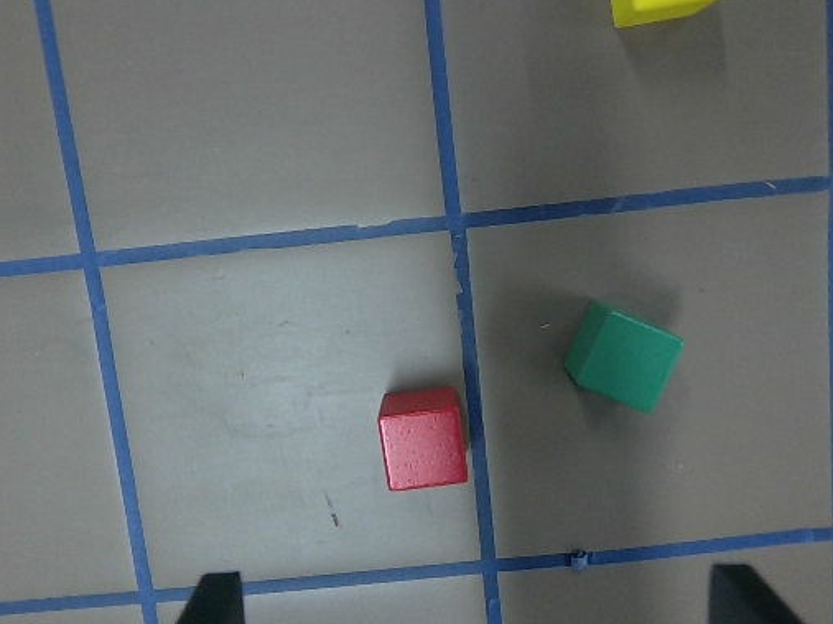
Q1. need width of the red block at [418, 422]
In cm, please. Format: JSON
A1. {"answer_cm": 4.8}

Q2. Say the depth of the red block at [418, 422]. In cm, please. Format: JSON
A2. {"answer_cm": 45.7}

